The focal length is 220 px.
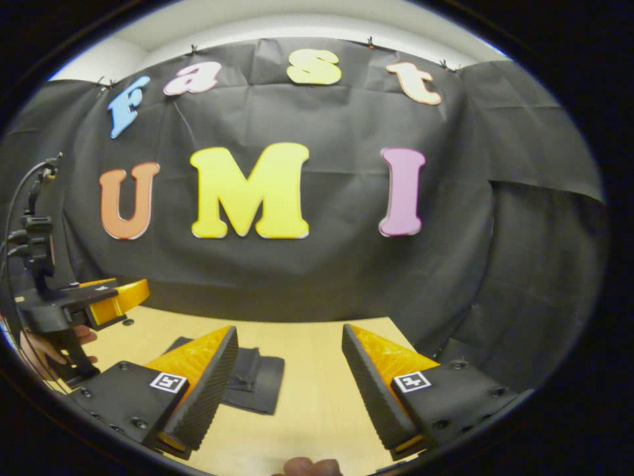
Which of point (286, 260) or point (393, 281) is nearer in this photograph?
point (286, 260)

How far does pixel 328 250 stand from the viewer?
0.612 m

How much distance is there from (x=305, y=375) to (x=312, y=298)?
28.7cm

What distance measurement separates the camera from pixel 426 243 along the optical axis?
666 mm

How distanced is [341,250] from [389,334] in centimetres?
38.1

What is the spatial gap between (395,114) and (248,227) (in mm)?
669

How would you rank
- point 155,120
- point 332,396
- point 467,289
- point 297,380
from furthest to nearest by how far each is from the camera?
point 467,289, point 155,120, point 297,380, point 332,396

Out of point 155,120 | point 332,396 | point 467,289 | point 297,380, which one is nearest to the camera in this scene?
point 332,396

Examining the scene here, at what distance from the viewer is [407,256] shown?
2.192 ft

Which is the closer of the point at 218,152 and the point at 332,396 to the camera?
the point at 332,396

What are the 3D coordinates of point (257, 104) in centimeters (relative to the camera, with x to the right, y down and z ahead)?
(-17.3, -49.5, 54.0)

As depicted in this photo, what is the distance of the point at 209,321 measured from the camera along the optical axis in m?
0.633

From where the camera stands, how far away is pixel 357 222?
2.001 feet

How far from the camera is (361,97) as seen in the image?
581 millimetres

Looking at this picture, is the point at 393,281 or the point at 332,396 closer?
the point at 332,396

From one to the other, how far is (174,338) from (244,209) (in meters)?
0.527

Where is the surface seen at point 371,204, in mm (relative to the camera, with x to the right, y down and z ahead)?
(163, -112, 607)

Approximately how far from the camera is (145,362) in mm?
332

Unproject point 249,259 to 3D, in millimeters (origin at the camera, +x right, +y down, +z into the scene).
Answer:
(-195, 71, 587)

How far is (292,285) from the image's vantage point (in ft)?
2.060

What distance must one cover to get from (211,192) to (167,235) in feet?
0.710

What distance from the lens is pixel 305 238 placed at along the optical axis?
0.599 m

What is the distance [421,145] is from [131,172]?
101.5 centimetres
